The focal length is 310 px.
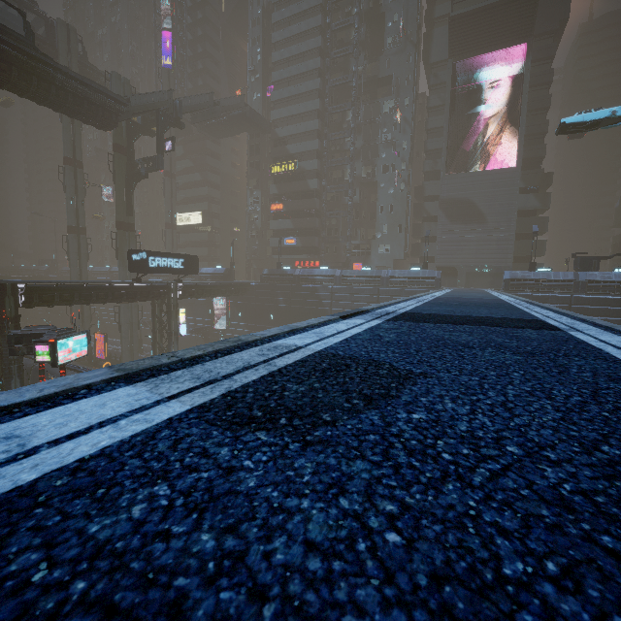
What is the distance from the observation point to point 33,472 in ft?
3.77

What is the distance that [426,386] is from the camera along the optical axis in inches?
86.3

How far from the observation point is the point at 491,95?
180ft

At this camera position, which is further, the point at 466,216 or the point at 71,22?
the point at 71,22

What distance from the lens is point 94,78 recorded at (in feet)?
150

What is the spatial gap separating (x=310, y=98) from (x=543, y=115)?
32655mm

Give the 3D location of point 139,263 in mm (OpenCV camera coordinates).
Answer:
(-15116, -4154, 27406)

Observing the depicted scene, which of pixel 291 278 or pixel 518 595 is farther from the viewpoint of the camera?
pixel 291 278

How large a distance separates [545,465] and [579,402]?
3.35 ft

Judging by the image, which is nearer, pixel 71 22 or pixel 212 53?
pixel 212 53

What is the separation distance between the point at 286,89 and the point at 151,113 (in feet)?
75.8

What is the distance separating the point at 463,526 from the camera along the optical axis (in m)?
0.95

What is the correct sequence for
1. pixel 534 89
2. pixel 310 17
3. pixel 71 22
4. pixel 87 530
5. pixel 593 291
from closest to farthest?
pixel 87 530 → pixel 593 291 → pixel 534 89 → pixel 310 17 → pixel 71 22

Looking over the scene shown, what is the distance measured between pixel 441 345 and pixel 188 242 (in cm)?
7135

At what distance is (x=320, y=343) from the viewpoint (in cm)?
359

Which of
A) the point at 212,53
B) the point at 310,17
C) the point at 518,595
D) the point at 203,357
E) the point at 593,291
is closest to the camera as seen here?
the point at 518,595

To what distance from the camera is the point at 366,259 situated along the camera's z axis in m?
49.9

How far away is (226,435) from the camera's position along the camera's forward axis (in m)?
1.45

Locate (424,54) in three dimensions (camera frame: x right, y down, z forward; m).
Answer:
(16.57, -37.16, 45.12)

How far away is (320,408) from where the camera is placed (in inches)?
69.7

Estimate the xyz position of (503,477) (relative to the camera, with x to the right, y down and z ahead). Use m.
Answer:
(0.74, 0.64, 1.19)

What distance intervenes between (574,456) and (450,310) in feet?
24.2

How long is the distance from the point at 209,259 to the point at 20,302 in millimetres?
44075
